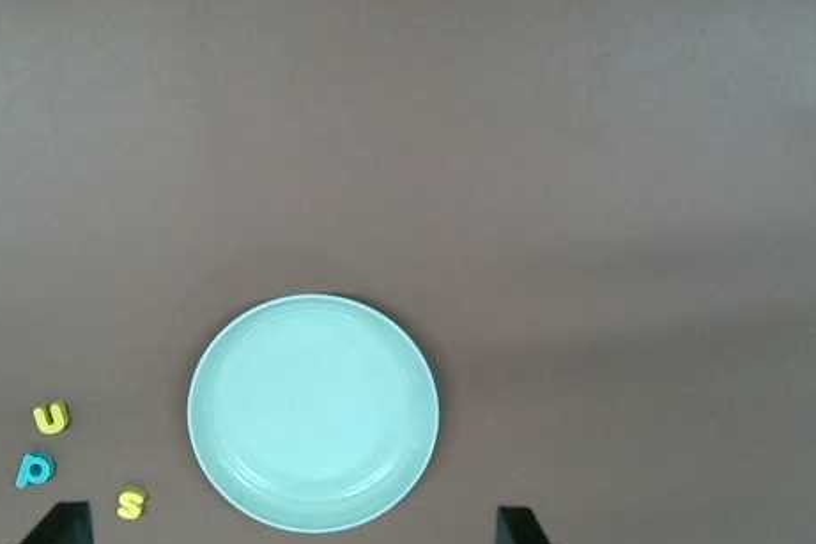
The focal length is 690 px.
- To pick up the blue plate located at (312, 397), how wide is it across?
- ~197 millimetres
